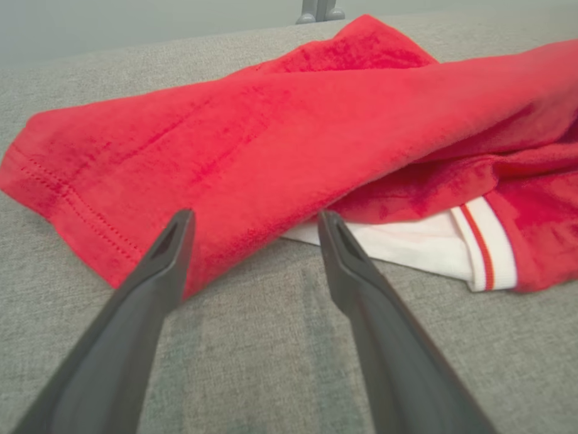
[request] how far apart the point at (3, 393) and the stitched hem located at (65, 201)
A) 38mm B) 73mm
[reply] B) 73mm
[request] How far does the stitched hem located at (65, 201) lie from the point of view of this shot?
A) 115mm B) 25mm C) 12mm D) 54mm
[reply] A) 115mm
[request] What distance is the point at (154, 265) from the camera at?
A) 79mm B) 36mm
[reply] A) 79mm
